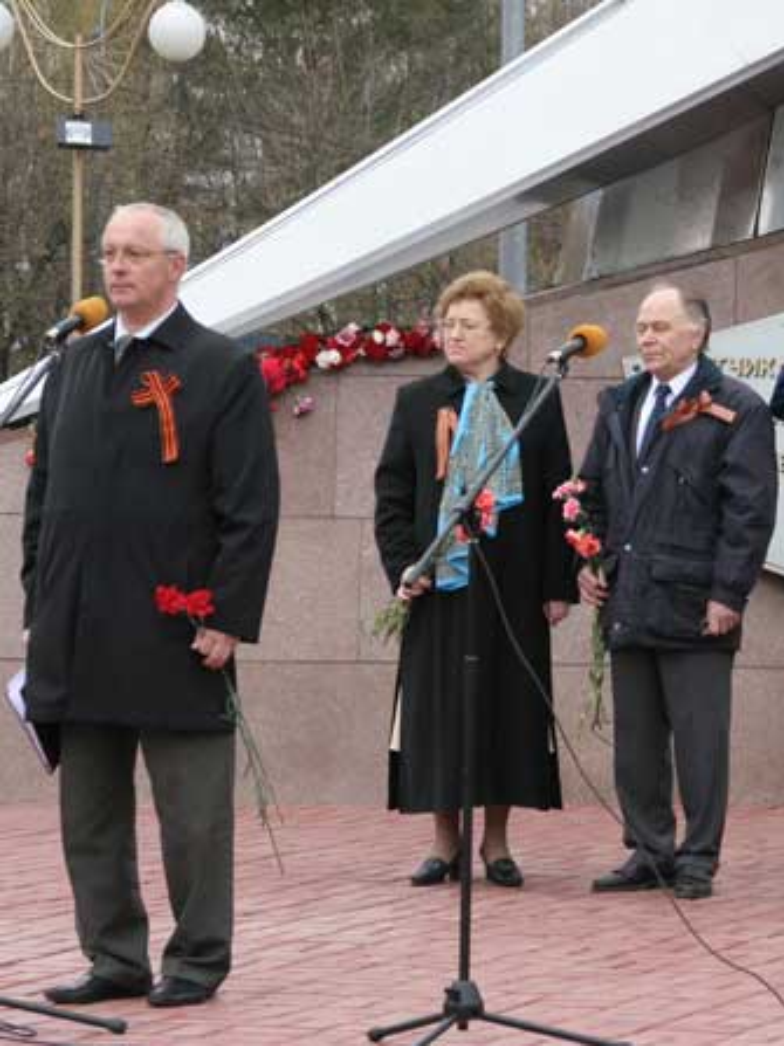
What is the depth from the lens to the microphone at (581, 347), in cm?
855.2
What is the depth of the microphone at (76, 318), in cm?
905.8
